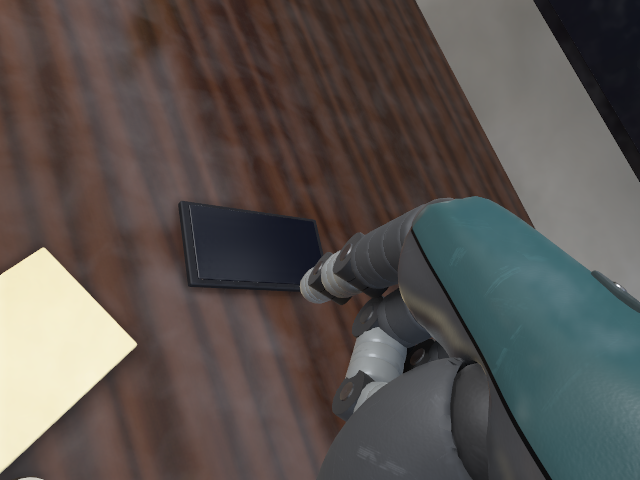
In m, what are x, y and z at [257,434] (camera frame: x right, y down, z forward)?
(-0.056, 0.174, 0.520)

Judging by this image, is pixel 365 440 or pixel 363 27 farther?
pixel 363 27

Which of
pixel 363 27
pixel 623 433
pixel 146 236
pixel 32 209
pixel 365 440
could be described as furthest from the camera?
pixel 363 27

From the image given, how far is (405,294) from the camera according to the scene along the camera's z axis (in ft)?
0.421

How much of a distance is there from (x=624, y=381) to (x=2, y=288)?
45.5 centimetres

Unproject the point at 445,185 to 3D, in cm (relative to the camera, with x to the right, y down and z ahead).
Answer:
(19.4, -8.4, 89.7)

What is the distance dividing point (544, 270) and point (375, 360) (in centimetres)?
7.7

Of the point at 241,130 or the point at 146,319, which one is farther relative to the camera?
the point at 241,130

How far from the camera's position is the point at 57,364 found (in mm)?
435

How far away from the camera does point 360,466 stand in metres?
0.100

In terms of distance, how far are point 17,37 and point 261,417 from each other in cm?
42.6

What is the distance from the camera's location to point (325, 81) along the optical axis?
32.54 inches

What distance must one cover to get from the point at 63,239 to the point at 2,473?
18.7 centimetres

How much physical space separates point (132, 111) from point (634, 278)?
1.399 meters

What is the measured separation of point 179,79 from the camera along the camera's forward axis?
655 millimetres

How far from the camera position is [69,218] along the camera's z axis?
0.503 m

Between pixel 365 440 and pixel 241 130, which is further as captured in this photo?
pixel 241 130

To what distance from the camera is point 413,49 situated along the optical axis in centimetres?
103.5

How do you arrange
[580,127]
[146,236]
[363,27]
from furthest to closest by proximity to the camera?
[580,127] → [363,27] → [146,236]

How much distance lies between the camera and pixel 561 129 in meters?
1.615

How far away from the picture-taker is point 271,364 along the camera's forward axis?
561 mm

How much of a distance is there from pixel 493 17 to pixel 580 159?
1.638ft

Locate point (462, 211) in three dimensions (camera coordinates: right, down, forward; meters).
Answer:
(0.032, -0.006, 0.130)
